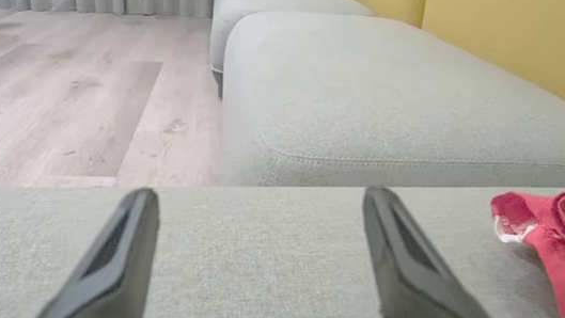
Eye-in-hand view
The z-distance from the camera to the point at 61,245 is 33.9 centimeters.
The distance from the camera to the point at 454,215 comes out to 41.1 centimeters.
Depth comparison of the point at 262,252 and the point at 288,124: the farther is the point at 288,124.
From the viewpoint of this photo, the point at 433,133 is 68.2 centimeters away.
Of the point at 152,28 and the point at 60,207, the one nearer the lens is the point at 60,207.
